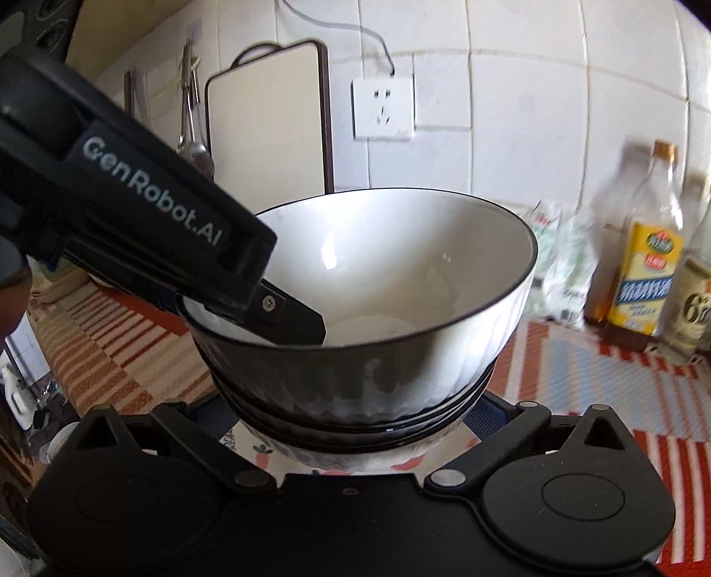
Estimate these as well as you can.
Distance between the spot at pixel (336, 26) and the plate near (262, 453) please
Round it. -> around 53 centimeters
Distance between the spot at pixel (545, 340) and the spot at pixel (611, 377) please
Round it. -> around 10 centimeters
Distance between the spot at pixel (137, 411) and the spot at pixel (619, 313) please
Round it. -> around 56 centimeters
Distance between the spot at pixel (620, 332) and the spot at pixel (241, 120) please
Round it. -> around 65 centimeters
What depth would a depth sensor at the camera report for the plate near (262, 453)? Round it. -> around 22 centimeters
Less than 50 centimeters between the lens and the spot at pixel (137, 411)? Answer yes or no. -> yes
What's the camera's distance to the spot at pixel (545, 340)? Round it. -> around 34 centimeters
